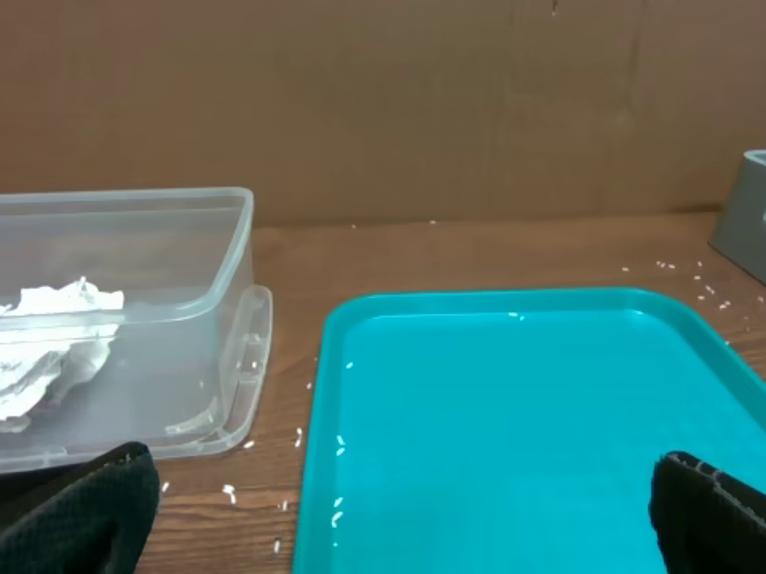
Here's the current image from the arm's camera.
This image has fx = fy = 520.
- the tub near 134,359 L/R: Left.
- the tub near 134,359 camera range: 27.9 cm.
